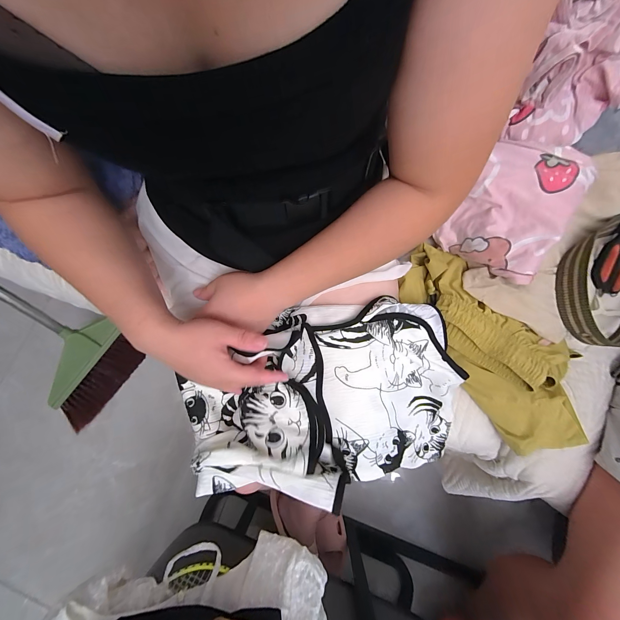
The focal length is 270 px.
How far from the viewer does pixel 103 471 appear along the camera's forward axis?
0.792m

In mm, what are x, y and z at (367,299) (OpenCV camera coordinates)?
(79, -15, 373)

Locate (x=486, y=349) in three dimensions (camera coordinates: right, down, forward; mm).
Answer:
(256, 57, 393)

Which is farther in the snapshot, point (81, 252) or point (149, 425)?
point (149, 425)

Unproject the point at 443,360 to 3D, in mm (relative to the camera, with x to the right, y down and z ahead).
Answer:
(184, 69, 371)

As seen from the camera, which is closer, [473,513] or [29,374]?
[473,513]

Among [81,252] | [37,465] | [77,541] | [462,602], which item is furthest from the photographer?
[37,465]

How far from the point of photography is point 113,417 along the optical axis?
32.56 inches

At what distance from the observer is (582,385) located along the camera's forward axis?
1.426 feet

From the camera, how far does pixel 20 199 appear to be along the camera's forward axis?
0.246 m

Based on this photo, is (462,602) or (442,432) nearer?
(442,432)

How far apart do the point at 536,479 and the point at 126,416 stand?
1006 millimetres

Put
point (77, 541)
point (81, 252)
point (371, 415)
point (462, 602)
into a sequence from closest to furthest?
point (81, 252) < point (371, 415) < point (462, 602) < point (77, 541)

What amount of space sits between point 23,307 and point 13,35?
30.48 inches

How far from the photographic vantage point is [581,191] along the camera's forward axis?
37.4 cm

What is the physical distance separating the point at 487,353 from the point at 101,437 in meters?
1.035

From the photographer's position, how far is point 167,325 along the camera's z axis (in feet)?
0.899

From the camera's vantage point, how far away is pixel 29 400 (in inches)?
32.52

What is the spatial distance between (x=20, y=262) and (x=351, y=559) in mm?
888

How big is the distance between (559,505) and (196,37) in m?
0.740

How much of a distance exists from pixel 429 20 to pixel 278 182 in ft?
0.553

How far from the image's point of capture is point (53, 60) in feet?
0.440

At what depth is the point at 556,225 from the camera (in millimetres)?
368
